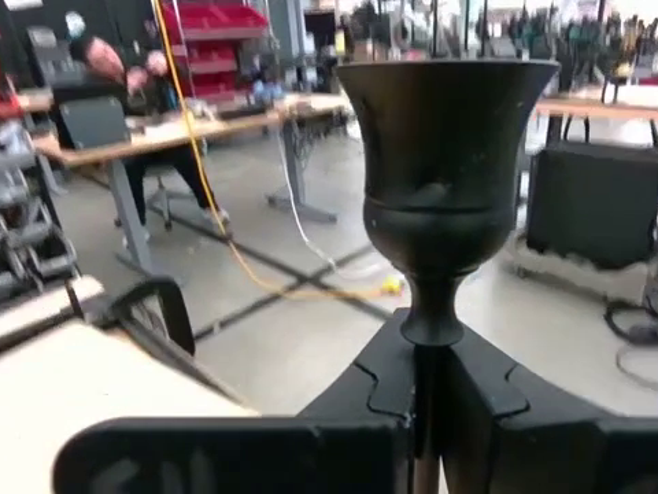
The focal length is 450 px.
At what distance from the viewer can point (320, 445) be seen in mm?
35

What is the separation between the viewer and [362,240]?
9.189ft

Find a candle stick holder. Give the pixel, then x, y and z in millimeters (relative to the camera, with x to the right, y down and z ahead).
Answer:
(439, 151), at (18, -16, 72)

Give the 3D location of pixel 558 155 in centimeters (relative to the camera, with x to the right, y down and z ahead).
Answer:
(105.3, -41.9, 193.7)

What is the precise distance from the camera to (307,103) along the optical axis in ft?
9.296

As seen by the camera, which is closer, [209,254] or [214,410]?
[214,410]

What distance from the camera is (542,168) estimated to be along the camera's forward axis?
2000 millimetres

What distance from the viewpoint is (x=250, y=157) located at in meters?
4.771

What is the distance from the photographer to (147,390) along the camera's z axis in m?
0.281

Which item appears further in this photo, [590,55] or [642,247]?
[590,55]

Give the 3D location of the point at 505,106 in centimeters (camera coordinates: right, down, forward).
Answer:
(2.9, -2.3, 6.9)

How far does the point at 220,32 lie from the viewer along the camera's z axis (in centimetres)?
476.4

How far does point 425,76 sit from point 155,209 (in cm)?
370.7

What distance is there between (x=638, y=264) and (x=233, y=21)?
4616 millimetres

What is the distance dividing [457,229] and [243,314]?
2.191 metres

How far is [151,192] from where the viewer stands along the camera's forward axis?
11.540 feet

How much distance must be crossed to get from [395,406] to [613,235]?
227.8 cm

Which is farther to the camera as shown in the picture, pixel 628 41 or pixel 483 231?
pixel 628 41
